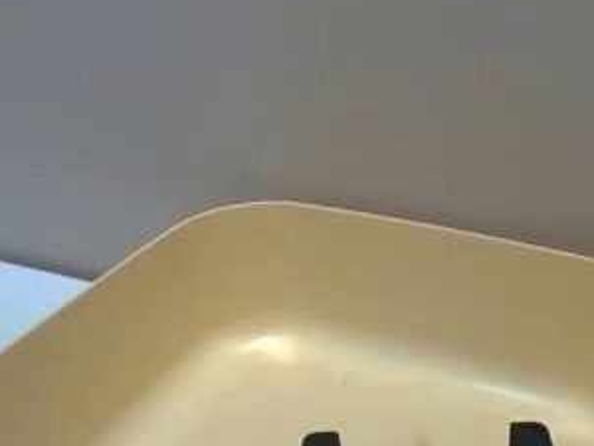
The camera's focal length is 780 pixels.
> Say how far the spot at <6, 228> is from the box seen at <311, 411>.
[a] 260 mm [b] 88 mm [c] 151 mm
a
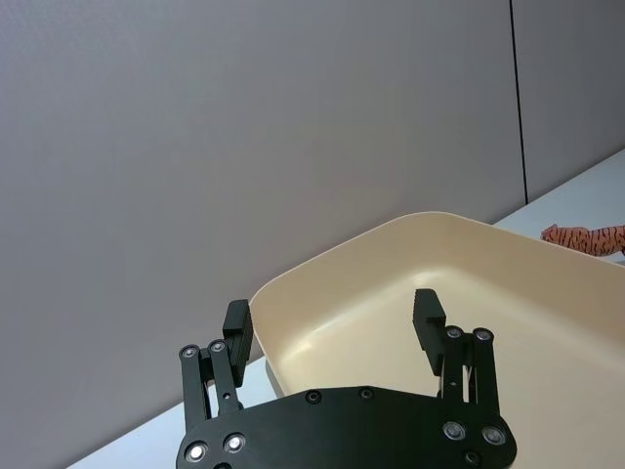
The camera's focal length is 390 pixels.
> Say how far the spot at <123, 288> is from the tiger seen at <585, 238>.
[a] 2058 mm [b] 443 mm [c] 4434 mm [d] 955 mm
b
